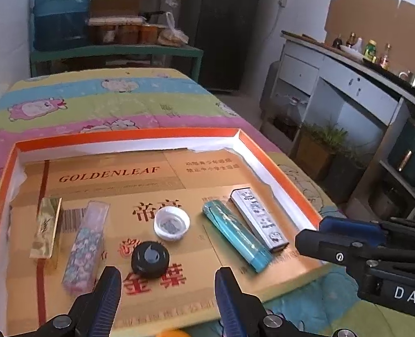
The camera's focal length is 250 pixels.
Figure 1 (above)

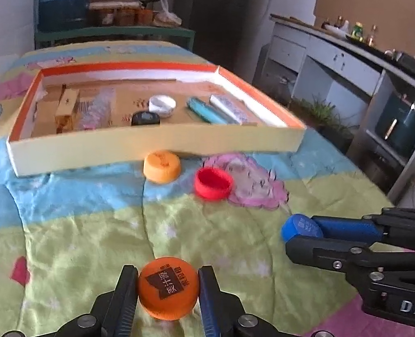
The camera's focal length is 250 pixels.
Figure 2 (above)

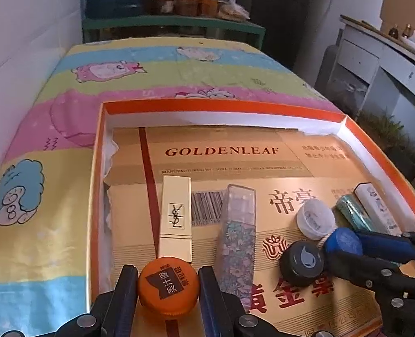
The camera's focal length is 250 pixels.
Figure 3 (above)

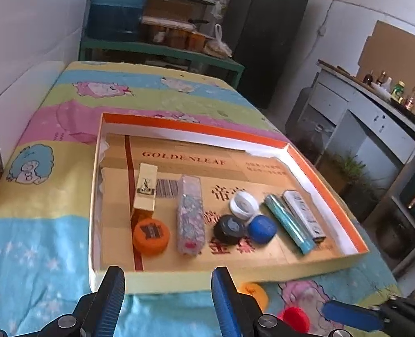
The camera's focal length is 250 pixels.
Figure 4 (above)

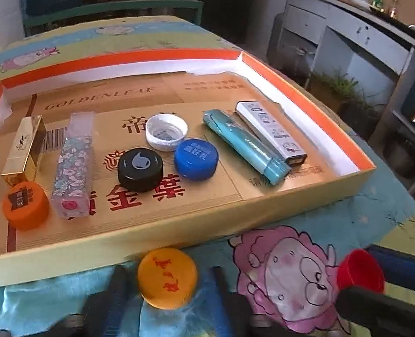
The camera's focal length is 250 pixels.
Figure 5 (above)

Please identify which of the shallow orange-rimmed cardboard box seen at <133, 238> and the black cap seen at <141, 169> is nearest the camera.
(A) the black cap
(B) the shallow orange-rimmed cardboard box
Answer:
(B)
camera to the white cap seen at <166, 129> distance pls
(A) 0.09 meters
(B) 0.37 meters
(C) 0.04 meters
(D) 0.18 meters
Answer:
(D)
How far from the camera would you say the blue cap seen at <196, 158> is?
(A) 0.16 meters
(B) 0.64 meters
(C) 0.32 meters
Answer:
(A)
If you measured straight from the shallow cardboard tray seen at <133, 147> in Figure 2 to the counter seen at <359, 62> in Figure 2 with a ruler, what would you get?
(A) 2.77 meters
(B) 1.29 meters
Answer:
(B)
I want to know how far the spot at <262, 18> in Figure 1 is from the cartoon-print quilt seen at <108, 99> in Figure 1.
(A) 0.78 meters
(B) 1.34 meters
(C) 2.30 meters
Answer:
(C)
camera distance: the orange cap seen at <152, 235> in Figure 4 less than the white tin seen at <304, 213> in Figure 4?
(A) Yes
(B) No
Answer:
(A)
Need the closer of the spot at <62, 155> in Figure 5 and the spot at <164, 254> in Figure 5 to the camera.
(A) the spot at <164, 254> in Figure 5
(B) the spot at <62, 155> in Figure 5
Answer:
(A)
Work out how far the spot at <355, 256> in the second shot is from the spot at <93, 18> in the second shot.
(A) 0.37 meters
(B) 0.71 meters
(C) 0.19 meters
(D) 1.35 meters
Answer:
(D)
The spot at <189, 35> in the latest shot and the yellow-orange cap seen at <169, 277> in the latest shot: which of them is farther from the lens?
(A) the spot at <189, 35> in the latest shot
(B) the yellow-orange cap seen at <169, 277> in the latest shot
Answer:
(A)
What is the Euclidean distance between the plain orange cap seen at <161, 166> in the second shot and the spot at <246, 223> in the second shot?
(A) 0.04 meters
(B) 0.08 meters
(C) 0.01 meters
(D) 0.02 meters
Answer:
(B)
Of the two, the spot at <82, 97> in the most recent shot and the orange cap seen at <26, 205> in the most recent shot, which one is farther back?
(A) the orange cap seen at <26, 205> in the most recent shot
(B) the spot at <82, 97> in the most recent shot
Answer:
(B)
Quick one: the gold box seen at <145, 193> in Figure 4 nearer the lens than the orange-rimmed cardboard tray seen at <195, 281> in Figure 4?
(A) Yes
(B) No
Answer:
(B)
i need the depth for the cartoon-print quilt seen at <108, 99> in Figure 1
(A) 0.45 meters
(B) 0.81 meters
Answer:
(A)
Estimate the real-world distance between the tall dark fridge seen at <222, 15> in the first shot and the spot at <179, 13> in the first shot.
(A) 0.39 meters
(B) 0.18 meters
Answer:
(A)
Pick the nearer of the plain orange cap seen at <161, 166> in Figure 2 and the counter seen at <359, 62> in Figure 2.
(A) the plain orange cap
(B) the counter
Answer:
(A)
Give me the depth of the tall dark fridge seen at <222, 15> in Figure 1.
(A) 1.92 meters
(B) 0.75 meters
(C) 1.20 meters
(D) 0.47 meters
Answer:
(A)
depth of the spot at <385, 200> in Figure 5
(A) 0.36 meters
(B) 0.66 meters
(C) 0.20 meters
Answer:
(C)
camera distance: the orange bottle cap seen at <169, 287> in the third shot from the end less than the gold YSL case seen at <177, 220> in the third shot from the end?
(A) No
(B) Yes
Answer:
(B)
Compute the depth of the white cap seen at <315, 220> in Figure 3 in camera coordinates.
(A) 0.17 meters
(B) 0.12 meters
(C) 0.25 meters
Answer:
(A)
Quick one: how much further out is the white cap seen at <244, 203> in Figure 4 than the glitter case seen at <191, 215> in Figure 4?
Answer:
0.06 meters
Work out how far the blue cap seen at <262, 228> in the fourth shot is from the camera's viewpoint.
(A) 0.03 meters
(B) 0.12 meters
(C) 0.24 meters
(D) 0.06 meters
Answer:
(C)
